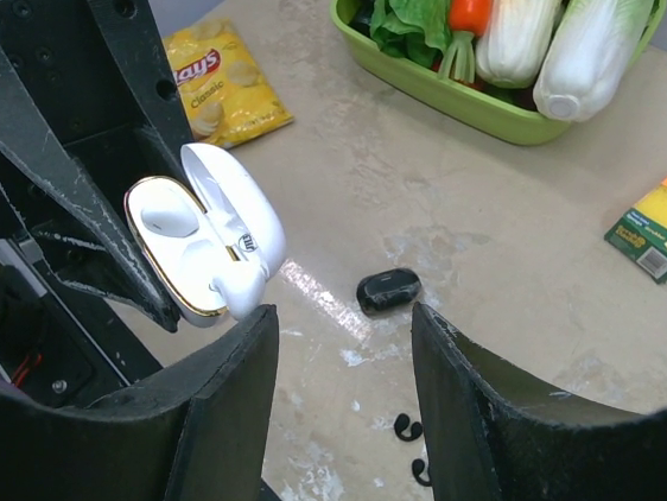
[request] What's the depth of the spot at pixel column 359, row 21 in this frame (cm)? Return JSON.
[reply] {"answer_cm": 59.5}
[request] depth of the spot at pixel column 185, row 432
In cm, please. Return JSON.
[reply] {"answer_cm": 6.6}
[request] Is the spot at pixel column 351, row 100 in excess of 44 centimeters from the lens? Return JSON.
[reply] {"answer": true}
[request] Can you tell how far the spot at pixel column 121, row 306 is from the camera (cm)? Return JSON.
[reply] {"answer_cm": 53.9}
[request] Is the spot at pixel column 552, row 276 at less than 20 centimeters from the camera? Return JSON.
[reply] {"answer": false}
